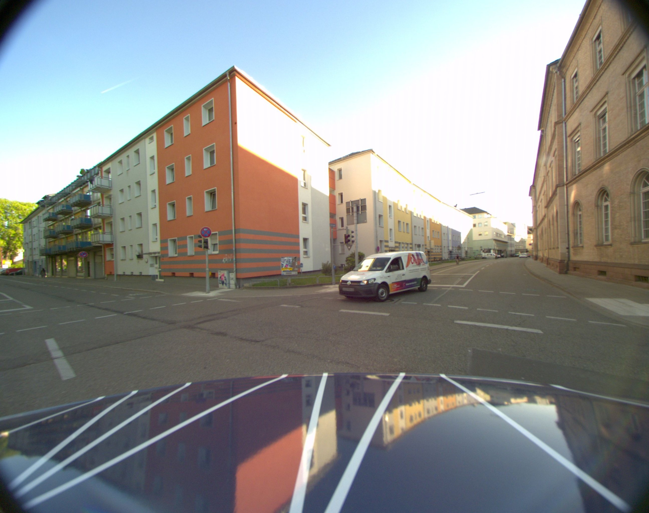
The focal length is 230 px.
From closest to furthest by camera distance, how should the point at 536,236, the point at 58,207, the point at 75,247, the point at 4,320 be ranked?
the point at 4,320 < the point at 75,247 < the point at 58,207 < the point at 536,236

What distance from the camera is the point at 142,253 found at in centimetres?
2002

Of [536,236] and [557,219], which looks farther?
[536,236]

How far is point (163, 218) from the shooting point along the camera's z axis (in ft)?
57.4

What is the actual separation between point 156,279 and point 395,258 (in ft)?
66.3

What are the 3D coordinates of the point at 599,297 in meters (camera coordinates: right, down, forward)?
(9.77, 1.37, 8.12)

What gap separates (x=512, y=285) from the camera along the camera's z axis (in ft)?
39.4

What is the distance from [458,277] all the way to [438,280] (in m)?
2.79

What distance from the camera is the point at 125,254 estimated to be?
2253cm

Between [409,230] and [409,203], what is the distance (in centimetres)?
382

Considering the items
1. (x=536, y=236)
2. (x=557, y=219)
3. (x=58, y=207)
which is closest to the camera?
(x=557, y=219)

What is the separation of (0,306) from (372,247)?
23.9 metres

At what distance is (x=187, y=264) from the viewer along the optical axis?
15846mm

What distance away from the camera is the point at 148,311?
27.8ft

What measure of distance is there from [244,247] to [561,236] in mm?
20492

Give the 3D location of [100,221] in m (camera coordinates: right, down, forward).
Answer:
(-25.92, -4.26, 26.18)

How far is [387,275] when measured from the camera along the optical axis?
321 inches

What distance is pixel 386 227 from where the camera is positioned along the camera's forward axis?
25.5m

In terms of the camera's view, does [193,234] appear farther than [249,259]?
Yes

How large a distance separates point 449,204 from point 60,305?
56412mm

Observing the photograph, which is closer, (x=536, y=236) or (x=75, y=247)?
(x=75, y=247)

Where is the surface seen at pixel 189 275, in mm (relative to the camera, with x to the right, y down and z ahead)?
(-9455, 1110, 15848)

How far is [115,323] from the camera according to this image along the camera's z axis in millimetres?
6809
